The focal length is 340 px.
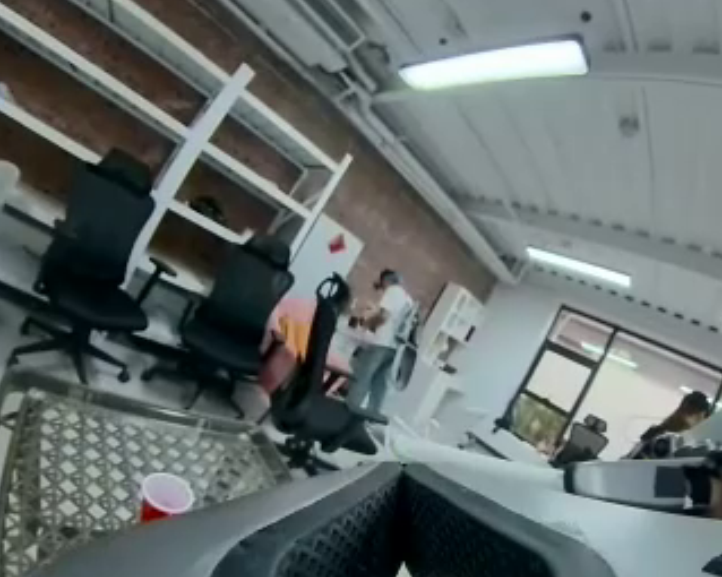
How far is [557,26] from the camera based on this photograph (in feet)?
4.645

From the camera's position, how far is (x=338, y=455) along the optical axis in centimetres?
226.1

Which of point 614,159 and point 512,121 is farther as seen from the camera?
point 512,121

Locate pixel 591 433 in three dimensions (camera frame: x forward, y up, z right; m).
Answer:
(3.503, -1.804, 2.835)

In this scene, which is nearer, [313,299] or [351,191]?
[313,299]

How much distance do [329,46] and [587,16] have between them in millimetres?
1747

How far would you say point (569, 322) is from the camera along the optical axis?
4.648 meters

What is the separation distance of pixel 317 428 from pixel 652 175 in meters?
2.752

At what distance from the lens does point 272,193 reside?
235.0cm

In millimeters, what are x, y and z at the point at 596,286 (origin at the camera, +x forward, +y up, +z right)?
(4344, 48, 3420)

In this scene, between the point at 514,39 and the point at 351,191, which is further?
the point at 351,191

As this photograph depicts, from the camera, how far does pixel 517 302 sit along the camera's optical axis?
5065 millimetres

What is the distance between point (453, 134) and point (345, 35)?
1.385 m

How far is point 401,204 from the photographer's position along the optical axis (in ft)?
12.541

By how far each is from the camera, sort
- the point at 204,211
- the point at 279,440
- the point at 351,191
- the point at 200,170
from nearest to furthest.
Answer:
the point at 279,440 < the point at 204,211 < the point at 200,170 < the point at 351,191

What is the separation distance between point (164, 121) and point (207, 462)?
193.5 centimetres

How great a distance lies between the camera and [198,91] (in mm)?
2333

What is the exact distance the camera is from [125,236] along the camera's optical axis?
5.758 ft

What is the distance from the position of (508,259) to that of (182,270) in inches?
177.25

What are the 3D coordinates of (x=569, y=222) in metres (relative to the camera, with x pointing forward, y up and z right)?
(3.072, 0.679, 2.088)

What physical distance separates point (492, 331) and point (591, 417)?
1958 millimetres

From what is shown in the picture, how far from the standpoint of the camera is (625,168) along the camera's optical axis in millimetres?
2046

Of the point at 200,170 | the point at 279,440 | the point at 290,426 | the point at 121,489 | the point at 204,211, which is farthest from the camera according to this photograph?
the point at 200,170
